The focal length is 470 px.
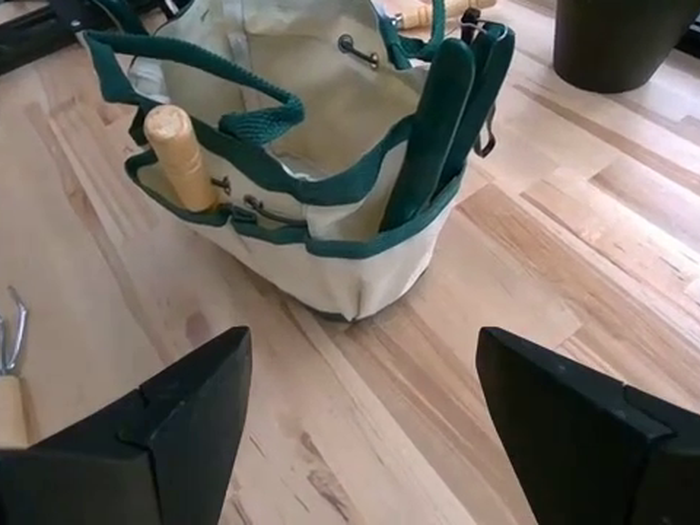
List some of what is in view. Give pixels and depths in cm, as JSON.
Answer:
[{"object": "wooden handle", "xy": [181, 153], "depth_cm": 18.7}]

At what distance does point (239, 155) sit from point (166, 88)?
10.0 cm

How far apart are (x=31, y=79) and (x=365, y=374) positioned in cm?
50.2

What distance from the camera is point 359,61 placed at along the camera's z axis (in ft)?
0.892

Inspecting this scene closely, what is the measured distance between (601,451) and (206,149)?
18.7 cm

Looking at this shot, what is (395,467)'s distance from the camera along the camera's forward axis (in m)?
0.257

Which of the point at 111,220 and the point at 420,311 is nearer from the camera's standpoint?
the point at 420,311

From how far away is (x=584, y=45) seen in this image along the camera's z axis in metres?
0.391

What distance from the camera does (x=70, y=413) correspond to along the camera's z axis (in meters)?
0.288

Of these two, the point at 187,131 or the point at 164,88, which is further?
the point at 164,88

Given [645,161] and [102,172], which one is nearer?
[645,161]

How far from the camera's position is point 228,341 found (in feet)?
0.309

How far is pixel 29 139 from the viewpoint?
0.446m

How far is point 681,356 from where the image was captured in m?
0.280

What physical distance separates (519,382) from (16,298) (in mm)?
377

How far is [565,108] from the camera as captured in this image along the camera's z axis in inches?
16.06

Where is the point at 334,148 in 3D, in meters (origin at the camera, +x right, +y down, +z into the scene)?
(-0.010, -0.077, 0.318)

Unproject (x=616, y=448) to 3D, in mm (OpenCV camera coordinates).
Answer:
(36, 25, 66)
